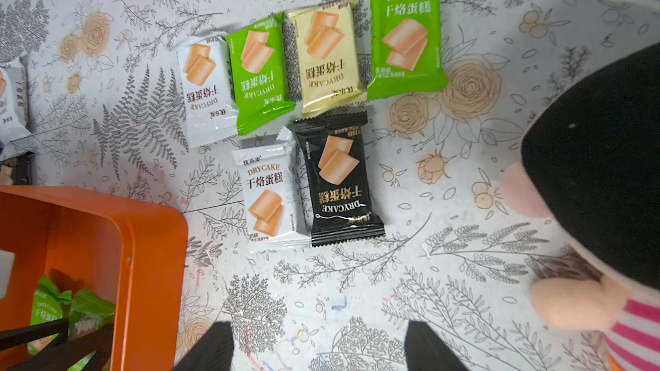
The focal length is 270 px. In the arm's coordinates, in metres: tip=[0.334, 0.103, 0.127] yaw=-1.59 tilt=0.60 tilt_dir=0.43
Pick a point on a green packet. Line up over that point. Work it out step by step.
Green packet: at (407, 69)
Where the gripper would land: (363, 266)
Offset right in the picture: about 0.033 m
Offset up in the picture: about 0.126 m
Picture right, in the arm's axes = (cos(yaw), sin(yaw)) = (cos(-1.59), sin(-1.59)) = (-0.019, -1.000)
Picture up, in the arm's axes = (-sin(yaw), cos(yaw)) = (1.000, -0.019)
Move = offset right * picture right + offset up * picture up = 0.033 * (-0.019, -1.000) + 0.126 * (1.000, -0.019) = (0.125, -0.035) m
Goal = tip + move = (0.334, 0.103) + (0.125, -0.035) = (0.459, 0.068) m
Length of the move = sqrt(0.125^2 + (-0.035)^2) = 0.130 m
Lined up before moving (within 0.02 m)? 0.130 >= 0.02, so no
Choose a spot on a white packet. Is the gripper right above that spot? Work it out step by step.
White packet: at (272, 200)
Where the gripper would land: (363, 266)
Offset right in the picture: about -0.067 m
Offset up in the picture: about 0.045 m
Picture right, in the arm's axes = (cos(yaw), sin(yaw)) = (cos(-1.59), sin(-1.59)) = (-0.019, -1.000)
Picture up, in the arm's axes = (-sin(yaw), cos(yaw)) = (1.000, -0.019)
Move = offset right * picture right + offset up * picture up = -0.067 * (-0.019, -1.000) + 0.045 * (1.000, -0.019) = (0.046, 0.066) m
Goal = tip + move = (0.334, 0.103) + (0.046, 0.066) = (0.380, 0.169) m
Length of the move = sqrt(0.046^2 + 0.066^2) = 0.080 m
Lined up (within 0.02 m)? 0.080 >= 0.02, so no
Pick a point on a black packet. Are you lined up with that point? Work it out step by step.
Black packet: at (345, 219)
Where the gripper would land: (363, 266)
Offset right in the picture: about -0.011 m
Offset up in the picture: about 0.033 m
Picture right, in the arm's axes = (cos(yaw), sin(yaw)) = (cos(-1.59), sin(-1.59)) = (-0.019, -1.000)
Picture up, in the arm's axes = (-sin(yaw), cos(yaw)) = (1.000, -0.019)
Move = offset right * picture right + offset up * picture up = -0.011 * (-0.019, -1.000) + 0.033 * (1.000, -0.019) = (0.033, 0.010) m
Goal = tip + move = (0.334, 0.103) + (0.033, 0.010) = (0.367, 0.113) m
Length of the move = sqrt(0.033^2 + 0.010^2) = 0.034 m
Lined up (within 0.02 m)? 0.034 >= 0.02, so no
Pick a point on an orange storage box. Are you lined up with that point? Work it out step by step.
Orange storage box: at (103, 243)
Where the gripper would land: (363, 266)
Offset right in the picture: about -0.261 m
Offset up in the picture: about 0.003 m
Picture right, in the arm's axes = (cos(yaw), sin(yaw)) = (cos(-1.59), sin(-1.59)) = (-0.019, -1.000)
Picture up, in the arm's axes = (-sin(yaw), cos(yaw)) = (1.000, -0.019)
Move = offset right * picture right + offset up * picture up = -0.261 * (-0.019, -1.000) + 0.003 * (1.000, -0.019) = (0.008, 0.261) m
Goal = tip + move = (0.334, 0.103) + (0.008, 0.261) = (0.342, 0.364) m
Length of the move = sqrt(0.008^2 + 0.261^2) = 0.261 m
Lined up (within 0.02 m)? 0.261 >= 0.02, so no
